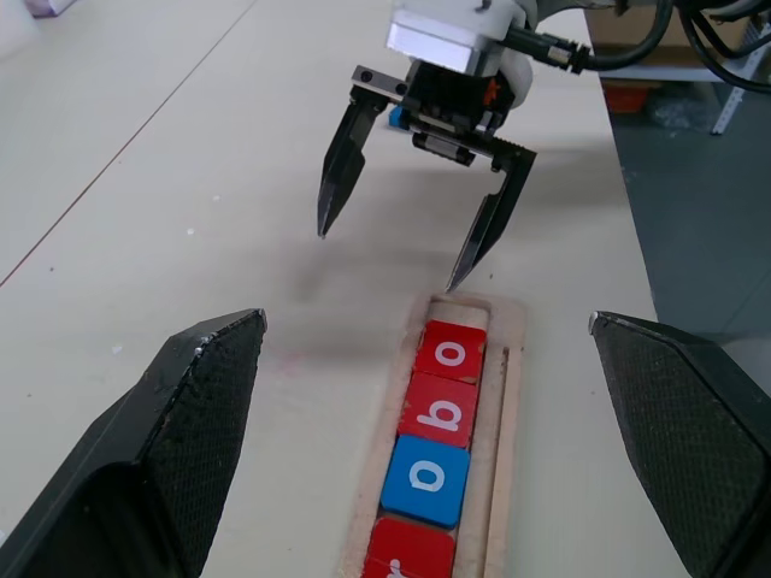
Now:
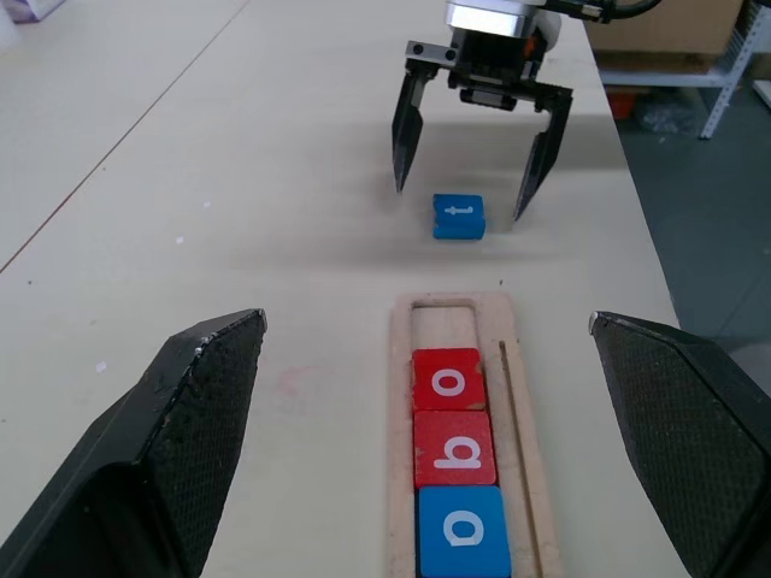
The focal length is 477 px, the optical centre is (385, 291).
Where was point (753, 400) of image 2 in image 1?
on the gripper
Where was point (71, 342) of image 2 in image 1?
[88, 327]
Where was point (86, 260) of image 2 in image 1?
[102, 250]
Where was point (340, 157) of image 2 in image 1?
hidden
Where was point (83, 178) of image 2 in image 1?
[99, 172]
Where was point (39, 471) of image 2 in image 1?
[60, 443]
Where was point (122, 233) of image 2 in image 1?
[135, 224]
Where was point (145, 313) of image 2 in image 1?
[156, 301]
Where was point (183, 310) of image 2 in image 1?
[192, 298]
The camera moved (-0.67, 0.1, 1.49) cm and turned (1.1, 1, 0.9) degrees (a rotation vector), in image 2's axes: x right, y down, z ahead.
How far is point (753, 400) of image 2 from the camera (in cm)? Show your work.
Same point in image 1: it moves with the camera, so can't triangulate
Estimated depth ~ 6.5 cm
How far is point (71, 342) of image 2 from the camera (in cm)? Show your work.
Same point in image 1: (88, 327)
Lens distortion: small
Corrected for the turn = (88, 327) rotated by (-1.1, -1, -0.9) degrees = (76, 341)
Shift in x = 76 - 71 = 5 px, too small to triangulate
Estimated depth ~ 23.6 cm
